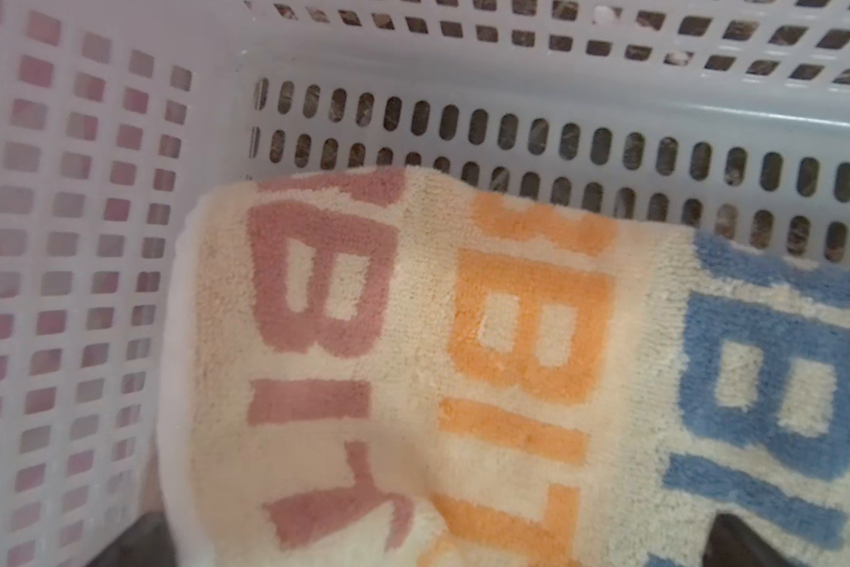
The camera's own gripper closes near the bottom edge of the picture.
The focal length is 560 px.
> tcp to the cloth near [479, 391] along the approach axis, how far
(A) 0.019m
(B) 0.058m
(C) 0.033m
B
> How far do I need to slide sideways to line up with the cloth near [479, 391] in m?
Right 0.015m.
